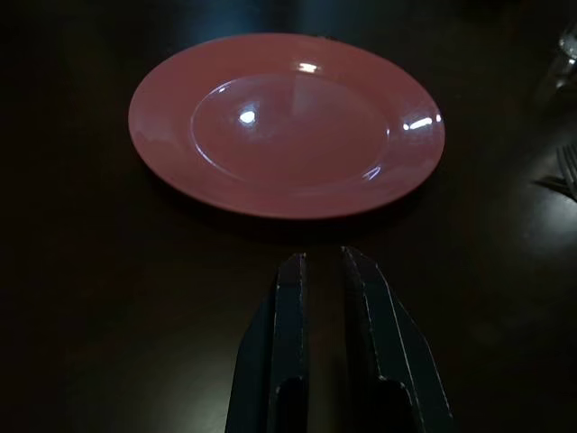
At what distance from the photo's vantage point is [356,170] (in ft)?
0.746

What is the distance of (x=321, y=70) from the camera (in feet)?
0.967

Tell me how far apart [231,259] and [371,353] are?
0.128 metres

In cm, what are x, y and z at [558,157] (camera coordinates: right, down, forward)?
(19.1, -4.2, 26.6)

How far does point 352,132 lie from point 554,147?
157mm

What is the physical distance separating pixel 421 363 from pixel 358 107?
0.232 m

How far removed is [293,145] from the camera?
24.0 cm

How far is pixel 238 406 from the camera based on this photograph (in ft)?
0.206

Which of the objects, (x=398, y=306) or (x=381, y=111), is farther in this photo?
(x=381, y=111)

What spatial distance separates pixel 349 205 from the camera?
191mm

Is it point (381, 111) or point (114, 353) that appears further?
point (381, 111)

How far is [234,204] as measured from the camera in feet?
0.599

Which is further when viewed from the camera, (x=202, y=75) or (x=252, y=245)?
(x=202, y=75)

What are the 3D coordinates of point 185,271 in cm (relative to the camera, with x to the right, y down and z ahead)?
(-5.3, 2.7, 18.1)

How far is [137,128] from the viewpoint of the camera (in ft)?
0.702

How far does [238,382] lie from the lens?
0.219 ft

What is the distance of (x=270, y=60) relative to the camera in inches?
11.70

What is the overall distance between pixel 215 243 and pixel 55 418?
0.096m

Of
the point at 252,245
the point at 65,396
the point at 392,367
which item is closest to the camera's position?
the point at 392,367

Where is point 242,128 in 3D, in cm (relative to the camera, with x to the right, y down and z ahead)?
(-3.4, -5.8, 24.7)

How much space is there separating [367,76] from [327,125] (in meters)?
0.066

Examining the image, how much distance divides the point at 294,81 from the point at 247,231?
0.143m

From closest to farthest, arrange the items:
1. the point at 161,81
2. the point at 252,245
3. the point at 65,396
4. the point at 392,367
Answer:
the point at 392,367 → the point at 65,396 → the point at 252,245 → the point at 161,81
